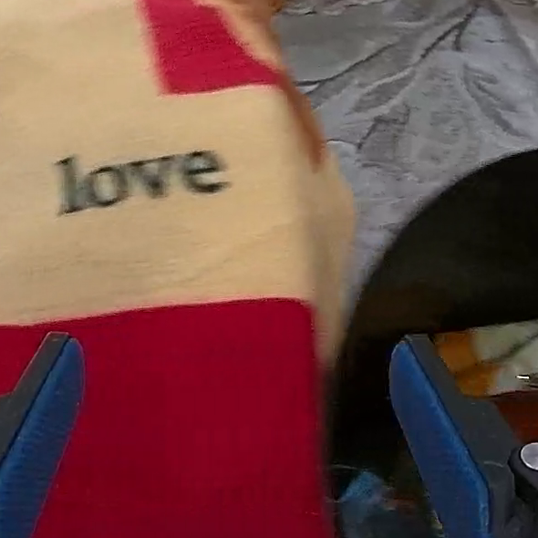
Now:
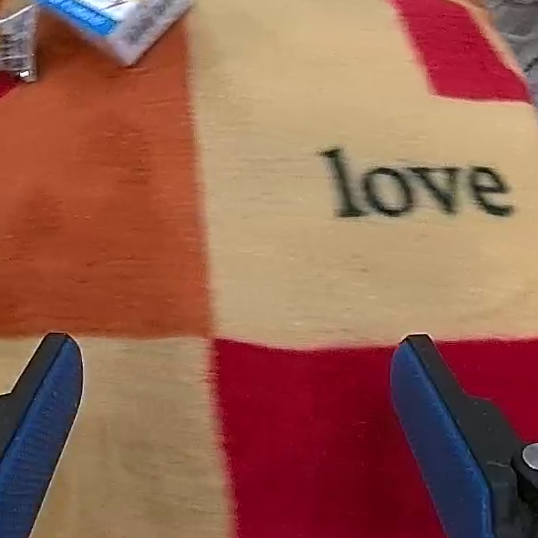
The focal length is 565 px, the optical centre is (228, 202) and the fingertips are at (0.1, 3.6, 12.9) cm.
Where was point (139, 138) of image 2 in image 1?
out of view
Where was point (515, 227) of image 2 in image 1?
[225, 201]
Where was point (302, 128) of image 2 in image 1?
[47, 144]
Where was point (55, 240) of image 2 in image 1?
out of view
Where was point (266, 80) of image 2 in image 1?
[27, 108]
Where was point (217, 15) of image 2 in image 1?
out of view
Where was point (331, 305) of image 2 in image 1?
[44, 287]
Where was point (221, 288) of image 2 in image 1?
out of view
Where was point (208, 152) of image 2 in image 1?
out of view
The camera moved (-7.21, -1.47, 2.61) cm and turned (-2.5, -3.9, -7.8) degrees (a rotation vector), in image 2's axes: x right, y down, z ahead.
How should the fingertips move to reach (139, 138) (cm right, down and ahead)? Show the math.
Match in image 1: out of view, so can't triangulate
Estimated depth ≈ 17.9 cm
Right of the camera = (x − centre x) × depth / focal length = (139 − 228) × 17.9 / 565 = -2.8 cm
Down from the camera = (y − centre y) × depth / focal length = (138 − 202) × 17.9 / 565 = -2.0 cm
From the fingertips = (right, down, depth) − fingertips = (-2.8, -2.0, 17.9) − (0.1, 3.6, 12.9) = (-2.9, -5.6, 5.0) cm
Would the fingertips close on that exact spot? no
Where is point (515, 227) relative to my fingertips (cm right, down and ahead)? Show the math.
Match in image 1: (225, 201)
Lens distortion: too large to triangulate
Estimated depth ≈ 14.8 cm
Right of the camera ≈ 8.3 cm
Down from the camera ≈ 0.7 cm
From the fingertips = (right, down, depth) − fingertips = (8.3, 0.7, 14.8) − (0.1, 3.6, 12.9) = (8.2, -2.9, 1.9) cm
Would the fingertips close on that exact spot? no
